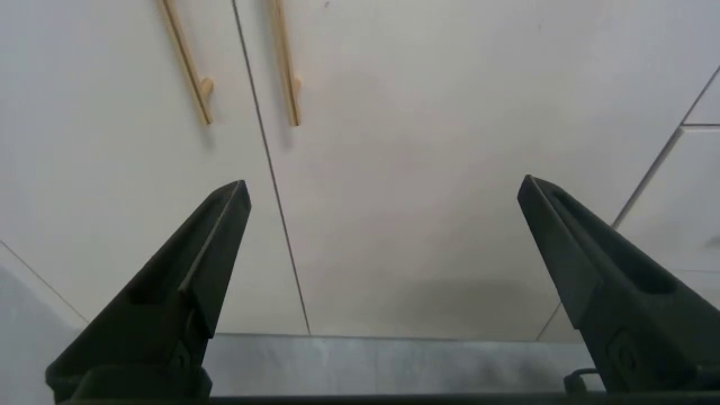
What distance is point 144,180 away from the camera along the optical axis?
420 mm

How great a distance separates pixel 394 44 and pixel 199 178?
258 mm

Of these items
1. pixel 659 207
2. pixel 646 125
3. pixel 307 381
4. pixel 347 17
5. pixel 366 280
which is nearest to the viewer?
pixel 347 17

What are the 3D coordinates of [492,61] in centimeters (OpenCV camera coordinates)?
(11.1, -12.3, 30.6)

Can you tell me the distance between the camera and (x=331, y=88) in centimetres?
32.8

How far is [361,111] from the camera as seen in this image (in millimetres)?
344

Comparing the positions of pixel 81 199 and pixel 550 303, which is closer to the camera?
pixel 81 199

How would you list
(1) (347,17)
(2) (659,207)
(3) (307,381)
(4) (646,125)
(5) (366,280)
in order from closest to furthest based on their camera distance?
(1) (347,17), (4) (646,125), (2) (659,207), (5) (366,280), (3) (307,381)

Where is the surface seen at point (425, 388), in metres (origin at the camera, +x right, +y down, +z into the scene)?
(0.130, 0.352, 0.716)

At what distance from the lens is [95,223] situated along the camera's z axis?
18.80 inches

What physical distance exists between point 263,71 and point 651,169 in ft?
1.323

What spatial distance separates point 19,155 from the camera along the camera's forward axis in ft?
1.311

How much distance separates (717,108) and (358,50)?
333mm

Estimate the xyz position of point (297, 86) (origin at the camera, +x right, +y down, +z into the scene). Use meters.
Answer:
(-0.054, -0.107, 0.322)

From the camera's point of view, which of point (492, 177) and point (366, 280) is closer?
point (492, 177)

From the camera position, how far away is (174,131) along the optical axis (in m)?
0.369

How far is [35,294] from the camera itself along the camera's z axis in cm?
61.3

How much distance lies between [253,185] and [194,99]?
0.124m

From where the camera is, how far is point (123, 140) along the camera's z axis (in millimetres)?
379

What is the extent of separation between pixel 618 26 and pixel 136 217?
1.781ft

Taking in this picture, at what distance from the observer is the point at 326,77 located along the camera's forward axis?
32.0 centimetres

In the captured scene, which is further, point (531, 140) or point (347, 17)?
point (531, 140)

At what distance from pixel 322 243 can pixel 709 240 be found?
19.46 inches
